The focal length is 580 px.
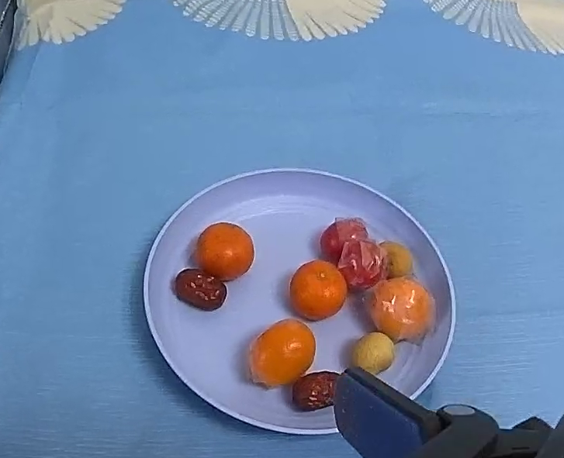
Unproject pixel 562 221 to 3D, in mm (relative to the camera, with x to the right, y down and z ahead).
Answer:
(245, -7, 458)

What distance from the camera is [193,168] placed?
455 millimetres

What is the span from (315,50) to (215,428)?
1.305 feet

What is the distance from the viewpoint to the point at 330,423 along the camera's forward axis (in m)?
0.322

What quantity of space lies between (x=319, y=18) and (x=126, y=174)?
0.303m

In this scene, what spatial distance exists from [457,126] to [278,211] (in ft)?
0.699

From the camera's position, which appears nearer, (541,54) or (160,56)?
(160,56)

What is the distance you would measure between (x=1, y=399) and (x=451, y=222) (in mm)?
349

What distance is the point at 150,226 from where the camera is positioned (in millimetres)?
411

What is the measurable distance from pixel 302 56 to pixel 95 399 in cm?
39.3

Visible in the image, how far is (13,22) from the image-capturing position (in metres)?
0.553

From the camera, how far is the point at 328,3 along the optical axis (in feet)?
2.069

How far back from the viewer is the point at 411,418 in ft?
0.362

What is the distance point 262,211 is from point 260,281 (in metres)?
0.058

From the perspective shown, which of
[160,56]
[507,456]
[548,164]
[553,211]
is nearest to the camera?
[507,456]

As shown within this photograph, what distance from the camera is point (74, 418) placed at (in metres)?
0.310

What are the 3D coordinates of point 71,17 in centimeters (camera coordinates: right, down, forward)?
(-22.8, -24.1, 58.7)

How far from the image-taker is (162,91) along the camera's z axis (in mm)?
516

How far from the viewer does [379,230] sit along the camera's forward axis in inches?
16.26

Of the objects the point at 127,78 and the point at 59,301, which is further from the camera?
the point at 127,78

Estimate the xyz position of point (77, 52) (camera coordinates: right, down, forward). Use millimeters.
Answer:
(-204, -184, 548)

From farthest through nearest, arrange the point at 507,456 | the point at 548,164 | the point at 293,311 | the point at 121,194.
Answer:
the point at 548,164 → the point at 121,194 → the point at 293,311 → the point at 507,456

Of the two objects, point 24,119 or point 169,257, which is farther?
point 24,119
